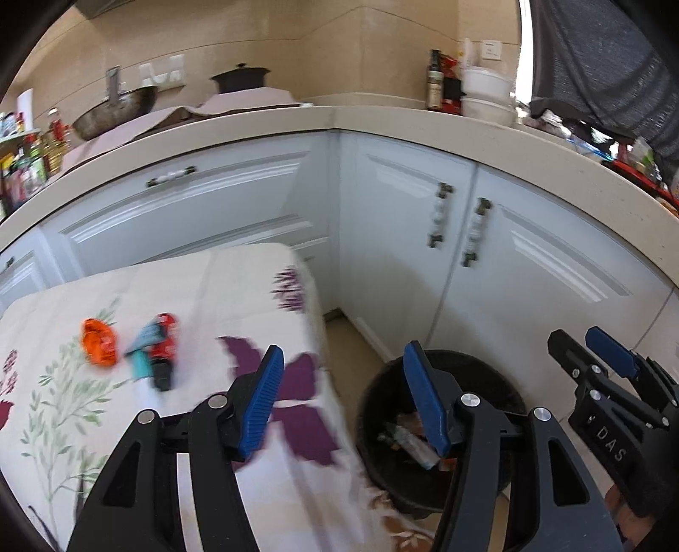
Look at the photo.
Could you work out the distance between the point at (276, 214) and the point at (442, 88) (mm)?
640 millimetres
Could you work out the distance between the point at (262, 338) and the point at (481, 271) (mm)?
352 millimetres
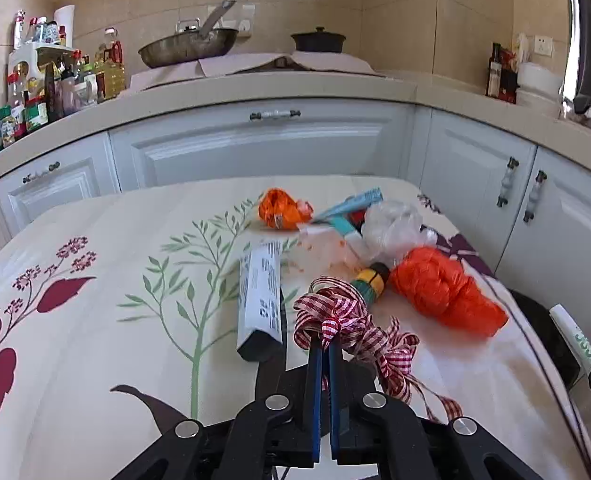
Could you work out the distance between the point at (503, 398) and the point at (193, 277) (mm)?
264 millimetres
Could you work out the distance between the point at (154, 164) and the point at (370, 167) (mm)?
576 millimetres
